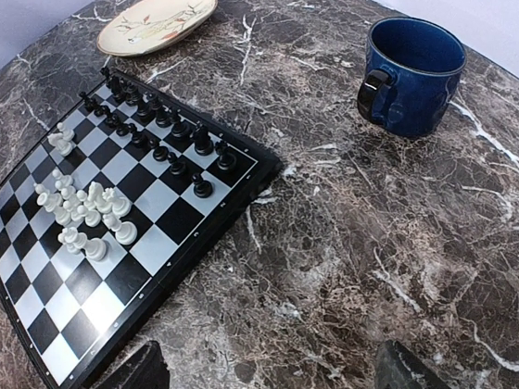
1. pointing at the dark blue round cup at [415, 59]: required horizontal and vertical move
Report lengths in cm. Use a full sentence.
Centering the claw on the dark blue round cup at [415, 59] means moving it 14.5 centimetres right and 9.4 centimetres up.
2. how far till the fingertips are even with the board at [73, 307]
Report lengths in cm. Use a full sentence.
The remaining forward travel before the fingers are even with the board at [73, 307] is 9.7 centimetres.
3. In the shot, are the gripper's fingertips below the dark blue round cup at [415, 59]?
Yes.
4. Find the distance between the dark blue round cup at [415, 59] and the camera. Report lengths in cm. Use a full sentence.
From where the picture was taken, the dark blue round cup at [415, 59] is about 27.7 centimetres away.
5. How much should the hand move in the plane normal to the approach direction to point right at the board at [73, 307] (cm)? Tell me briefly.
Shift 16.5 centimetres left and 8.9 centimetres down.
